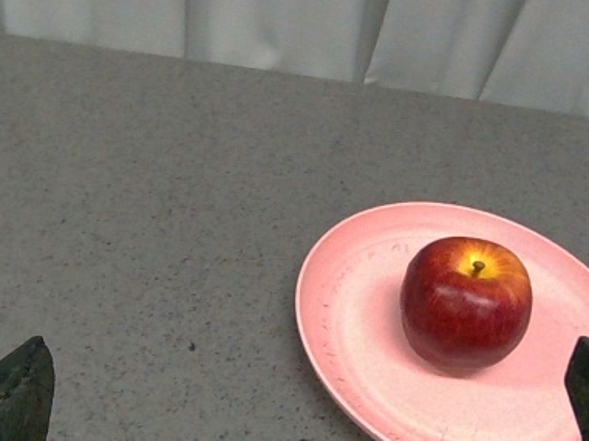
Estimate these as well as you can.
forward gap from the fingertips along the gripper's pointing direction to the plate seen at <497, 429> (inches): 7
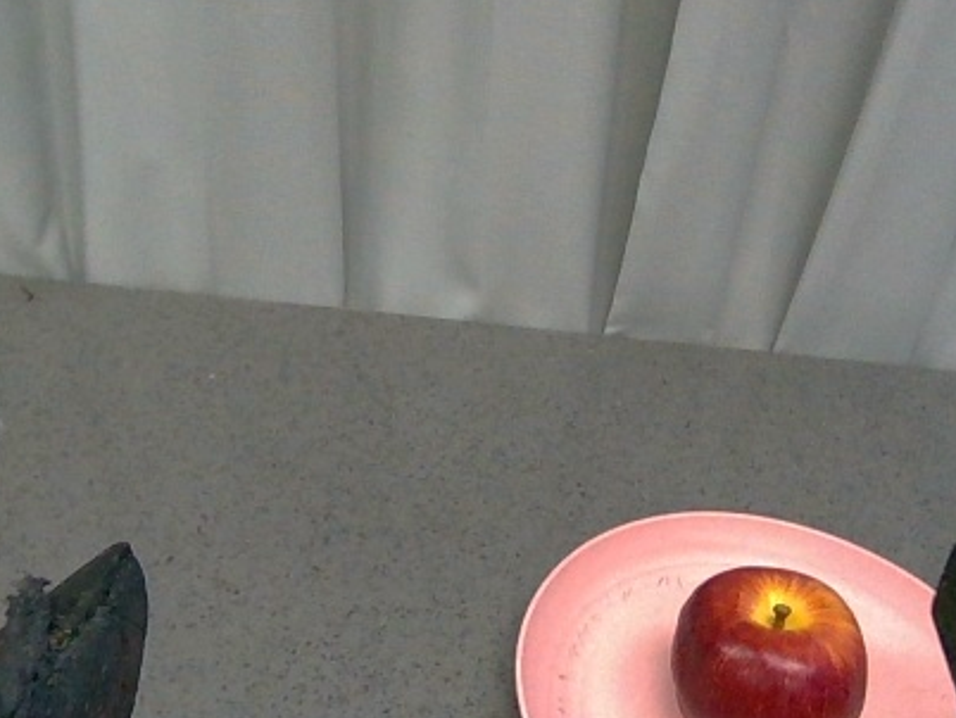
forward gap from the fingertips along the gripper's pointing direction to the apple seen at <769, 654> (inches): 7
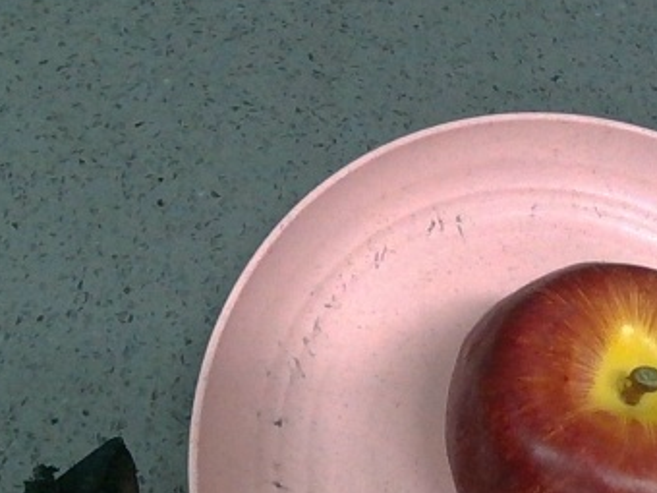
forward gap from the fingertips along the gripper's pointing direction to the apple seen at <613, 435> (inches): 2
